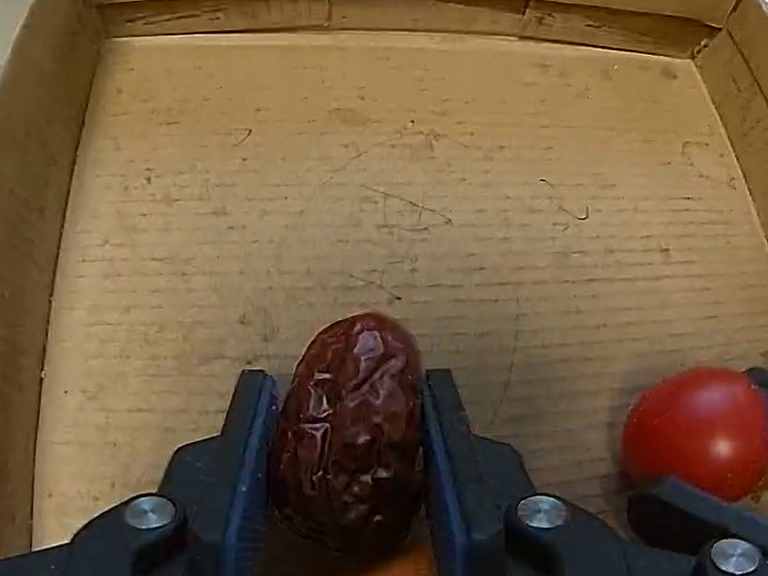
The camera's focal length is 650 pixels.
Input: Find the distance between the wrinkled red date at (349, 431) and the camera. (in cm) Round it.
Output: About 10 cm.
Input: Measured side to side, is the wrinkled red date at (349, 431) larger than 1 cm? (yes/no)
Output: Yes.
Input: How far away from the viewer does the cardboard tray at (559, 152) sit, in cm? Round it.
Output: About 17 cm.
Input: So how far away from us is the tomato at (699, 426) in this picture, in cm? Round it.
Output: About 11 cm.
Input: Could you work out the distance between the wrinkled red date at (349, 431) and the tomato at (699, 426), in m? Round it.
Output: About 0.07 m.
